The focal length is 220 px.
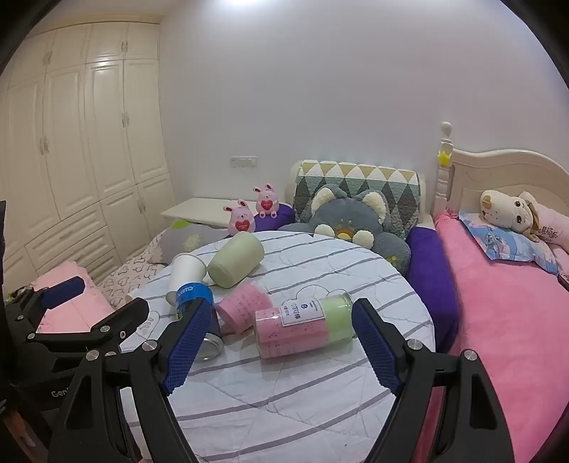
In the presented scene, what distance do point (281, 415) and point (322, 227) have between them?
2.788ft

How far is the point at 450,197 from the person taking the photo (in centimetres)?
91.1

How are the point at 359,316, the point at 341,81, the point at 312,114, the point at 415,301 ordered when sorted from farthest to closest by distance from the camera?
the point at 312,114
the point at 341,81
the point at 415,301
the point at 359,316

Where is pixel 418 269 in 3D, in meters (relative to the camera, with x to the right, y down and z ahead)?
(0.474, 0.087, 0.642)

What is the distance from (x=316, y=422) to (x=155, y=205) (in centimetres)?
215.4

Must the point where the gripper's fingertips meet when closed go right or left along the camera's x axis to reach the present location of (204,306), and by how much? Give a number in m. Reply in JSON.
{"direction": "left", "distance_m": 0.040}

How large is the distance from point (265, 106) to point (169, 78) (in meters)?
1.097

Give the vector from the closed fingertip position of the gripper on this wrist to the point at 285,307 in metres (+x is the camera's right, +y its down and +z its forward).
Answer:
(0.005, 0.044, 0.144)

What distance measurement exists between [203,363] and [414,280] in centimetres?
66.2

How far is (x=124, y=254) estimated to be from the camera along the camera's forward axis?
5.316 feet

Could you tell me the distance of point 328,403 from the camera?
0.659 ft

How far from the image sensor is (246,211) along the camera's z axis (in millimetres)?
860

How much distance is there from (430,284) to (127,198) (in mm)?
2128

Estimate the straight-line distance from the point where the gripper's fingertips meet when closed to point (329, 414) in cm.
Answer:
17.4

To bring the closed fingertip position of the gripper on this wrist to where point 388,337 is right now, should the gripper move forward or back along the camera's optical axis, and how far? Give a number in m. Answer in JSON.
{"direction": "back", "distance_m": 0.053}

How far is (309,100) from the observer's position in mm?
1063

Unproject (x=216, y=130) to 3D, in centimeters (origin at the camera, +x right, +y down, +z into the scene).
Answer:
(-47.5, -84.3, 143.5)

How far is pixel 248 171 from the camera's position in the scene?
1.496 metres

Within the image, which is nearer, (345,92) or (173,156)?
(345,92)

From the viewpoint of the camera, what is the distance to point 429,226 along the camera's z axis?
0.874 metres

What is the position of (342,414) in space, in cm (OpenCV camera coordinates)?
(7.0, 19.2, 18.4)

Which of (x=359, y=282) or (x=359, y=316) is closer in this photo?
(x=359, y=316)

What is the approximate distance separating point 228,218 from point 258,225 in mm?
441

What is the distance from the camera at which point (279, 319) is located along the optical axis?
0.256 metres

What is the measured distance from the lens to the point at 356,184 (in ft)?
3.348

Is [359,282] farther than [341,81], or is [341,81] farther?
[341,81]

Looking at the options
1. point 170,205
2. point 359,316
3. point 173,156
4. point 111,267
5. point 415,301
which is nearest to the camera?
point 359,316
